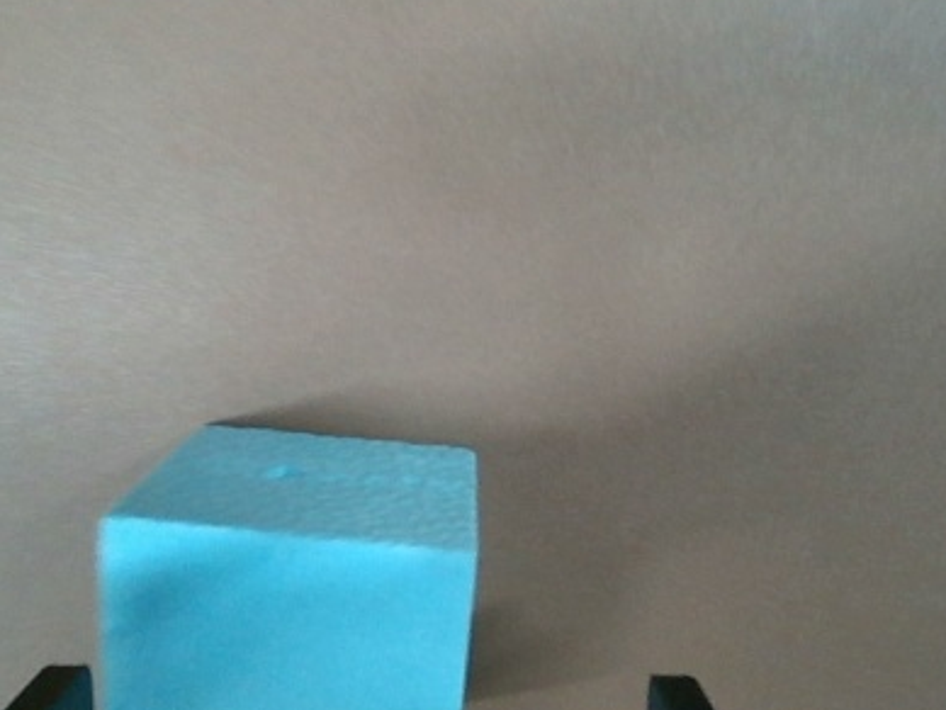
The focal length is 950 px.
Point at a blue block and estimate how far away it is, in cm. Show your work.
Position in the image: (290, 575)
Endpoints: (103, 638), (463, 671)
Apparent size = √((463 - 103)² + (671 - 638)²) = 362 px
Physical size ≈ 5.9 cm
Distance = focal length × physical size / apparent size = 950 × 5.9 / 362 = 15.5 cm
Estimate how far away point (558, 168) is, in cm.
19.3
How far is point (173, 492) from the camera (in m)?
0.161
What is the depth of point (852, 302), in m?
0.195
